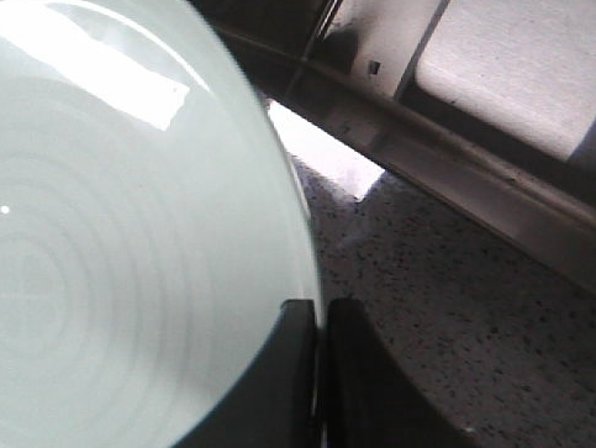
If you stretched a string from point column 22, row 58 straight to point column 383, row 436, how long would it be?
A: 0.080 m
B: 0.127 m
B
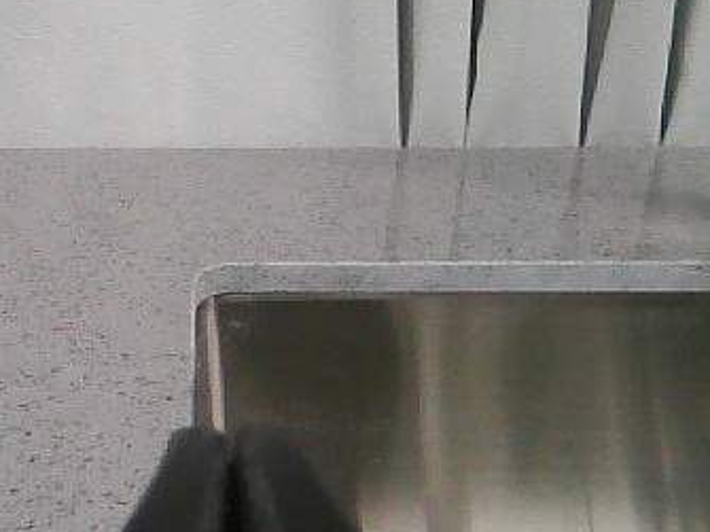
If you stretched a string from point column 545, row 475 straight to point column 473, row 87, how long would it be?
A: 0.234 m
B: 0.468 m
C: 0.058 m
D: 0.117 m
A
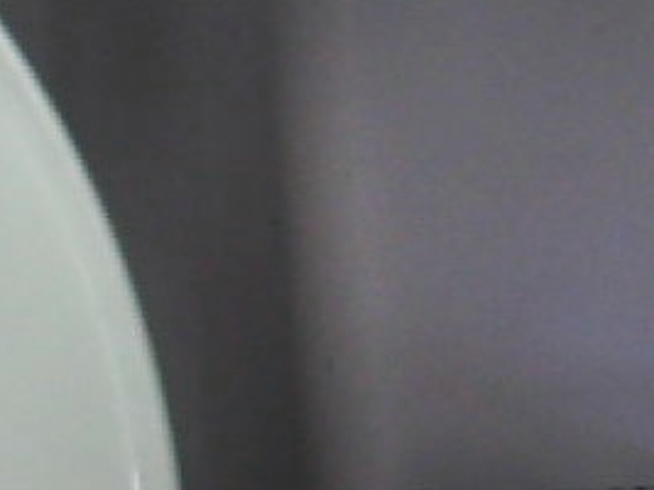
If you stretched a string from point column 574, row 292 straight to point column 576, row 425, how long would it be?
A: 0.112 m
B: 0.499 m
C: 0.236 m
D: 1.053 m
A
